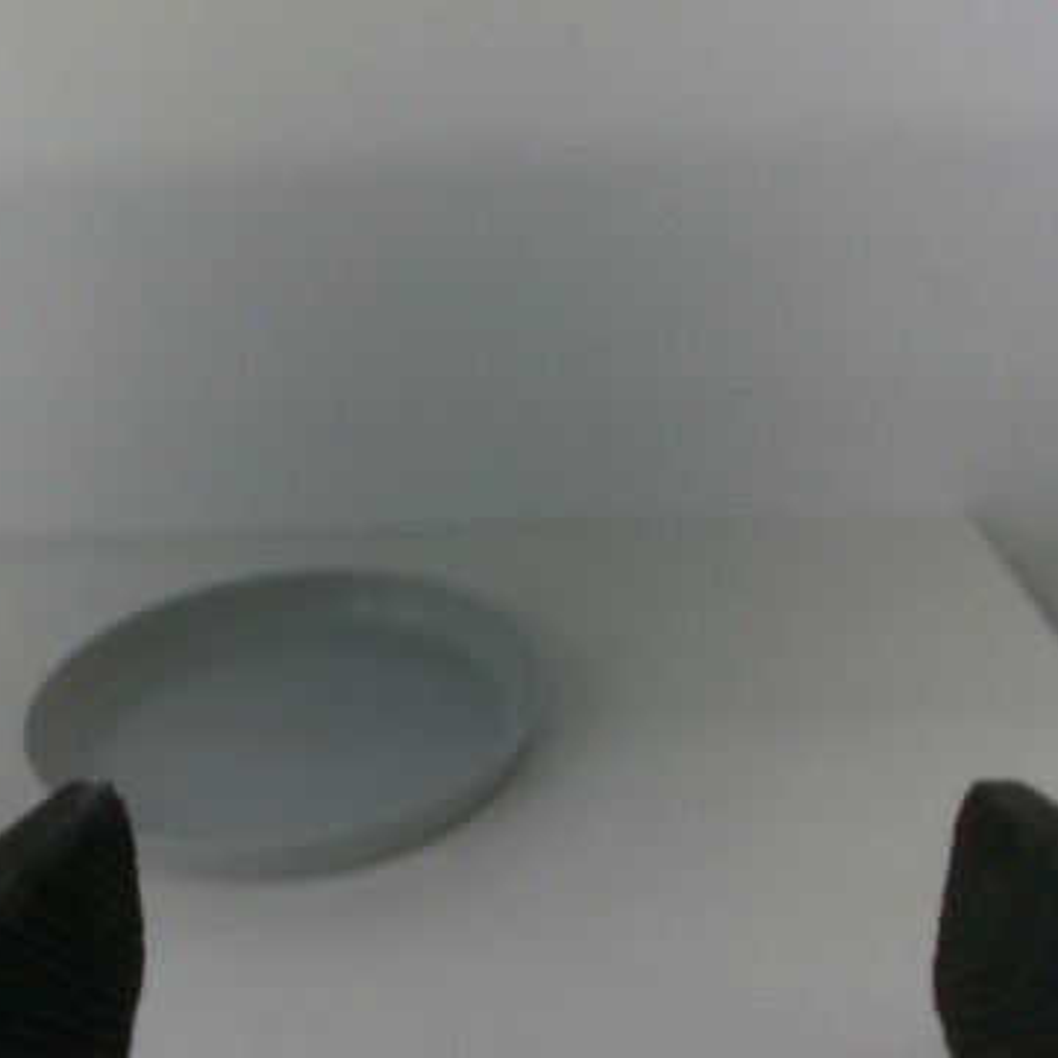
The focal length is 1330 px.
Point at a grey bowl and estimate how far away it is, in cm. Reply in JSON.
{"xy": [292, 715], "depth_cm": 49.6}
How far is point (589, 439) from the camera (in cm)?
64.9
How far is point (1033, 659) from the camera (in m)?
0.530
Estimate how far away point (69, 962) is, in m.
0.101
